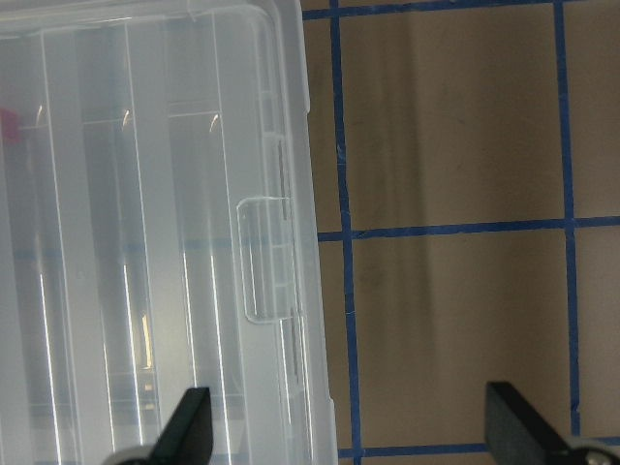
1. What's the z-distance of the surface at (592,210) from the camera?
47.2 cm
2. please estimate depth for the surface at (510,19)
46.9 cm
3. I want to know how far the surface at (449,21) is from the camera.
47.1 cm
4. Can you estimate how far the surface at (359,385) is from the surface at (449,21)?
39.7 cm
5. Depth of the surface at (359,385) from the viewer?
48.7 cm
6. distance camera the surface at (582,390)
47.9 cm
